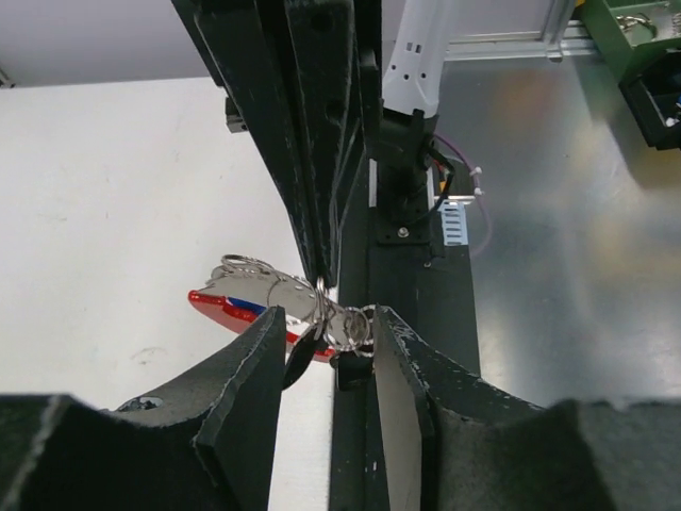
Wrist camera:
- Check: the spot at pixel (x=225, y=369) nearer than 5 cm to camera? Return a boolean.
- false
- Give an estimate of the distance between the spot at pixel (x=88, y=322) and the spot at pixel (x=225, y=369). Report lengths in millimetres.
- 579 mm
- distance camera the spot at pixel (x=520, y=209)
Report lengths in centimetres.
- 61.0 cm
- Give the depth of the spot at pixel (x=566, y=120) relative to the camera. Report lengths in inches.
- 26.6 in
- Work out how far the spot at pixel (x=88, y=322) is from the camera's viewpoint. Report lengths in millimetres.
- 583 mm
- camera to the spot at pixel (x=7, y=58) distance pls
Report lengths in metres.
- 0.839 m
